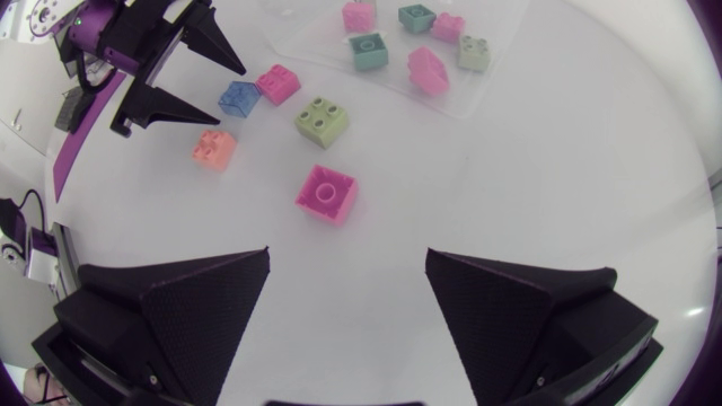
### From where this photo was taken, how far away is the red square brick near [327, 193] (centimeters)? Number only.
17.3

### Report the depth value at the point at [300, 114]. Answer in centimeters. Number only.
19.5

### the camera and the point at [423, 144] less than 11 cm apart?
No.

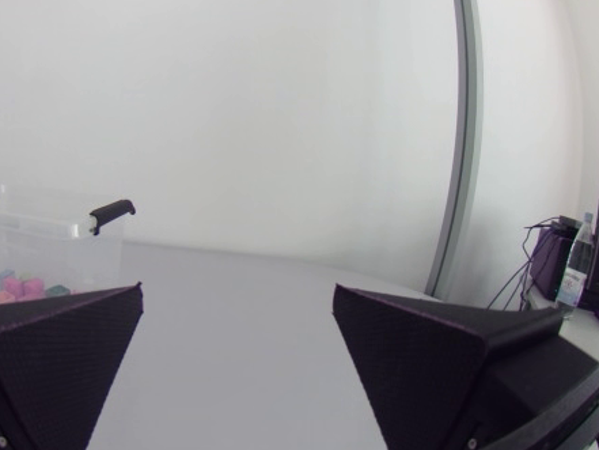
### From where this photo was taken, how far away is the point at [380, 283] (centimeters)? Number only.
75.3

### Report the depth value at the container near [23, 244]. Answer in centimeters. Number only.
21.9

### the camera and the point at [433, 218] less than 210 cm apart?
Yes.

